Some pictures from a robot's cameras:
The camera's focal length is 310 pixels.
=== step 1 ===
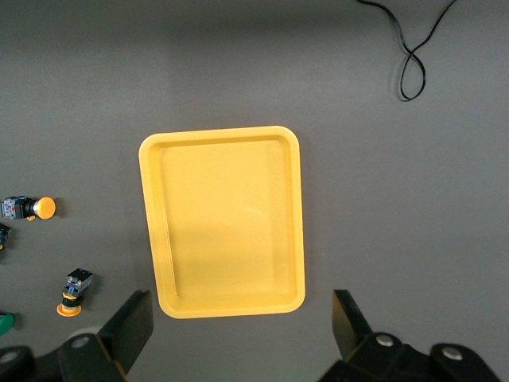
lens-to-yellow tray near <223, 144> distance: 20.8 in
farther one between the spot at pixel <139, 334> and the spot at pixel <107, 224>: The spot at pixel <107, 224>
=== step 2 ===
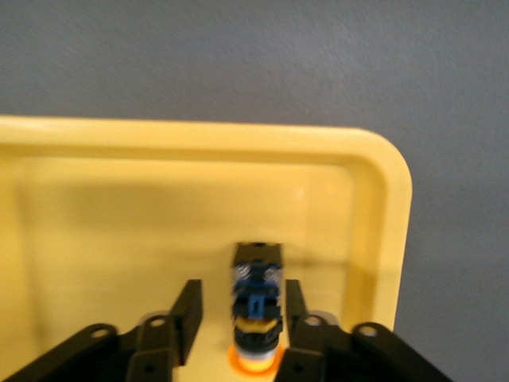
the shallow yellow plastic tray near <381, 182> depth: 6.9 in
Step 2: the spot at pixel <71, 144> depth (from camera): 6.4 in
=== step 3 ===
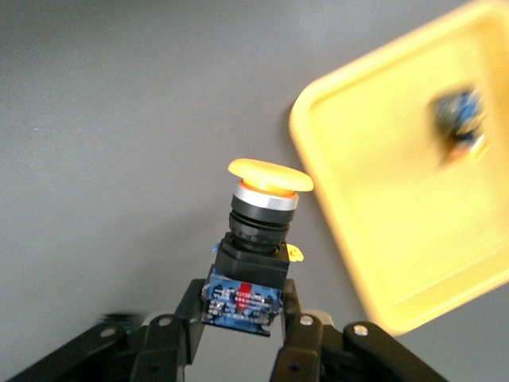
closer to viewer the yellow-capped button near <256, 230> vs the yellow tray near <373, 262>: The yellow-capped button
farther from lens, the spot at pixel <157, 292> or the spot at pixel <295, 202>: The spot at pixel <157, 292>
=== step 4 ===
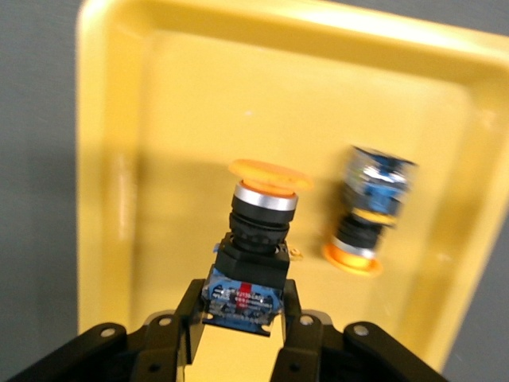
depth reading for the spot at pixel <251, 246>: 5.5 in
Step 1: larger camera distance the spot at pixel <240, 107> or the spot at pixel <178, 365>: The spot at pixel <178, 365>
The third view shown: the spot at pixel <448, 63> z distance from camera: 13.6 in
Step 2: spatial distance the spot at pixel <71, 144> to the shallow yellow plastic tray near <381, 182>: 6.7 in
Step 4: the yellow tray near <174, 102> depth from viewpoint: 7.9 in
